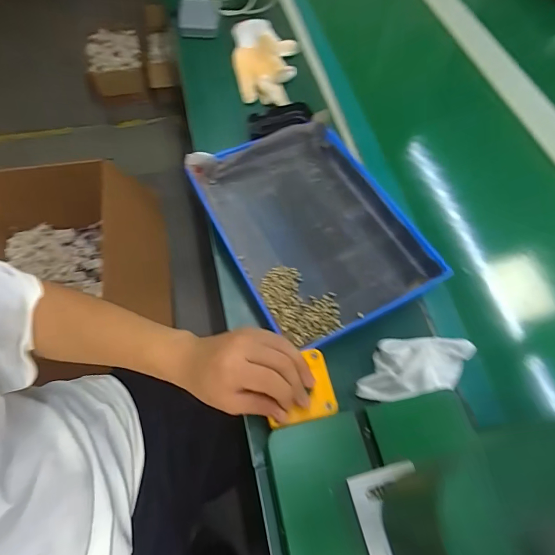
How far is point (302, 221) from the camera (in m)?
0.492
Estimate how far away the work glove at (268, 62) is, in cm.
69.1
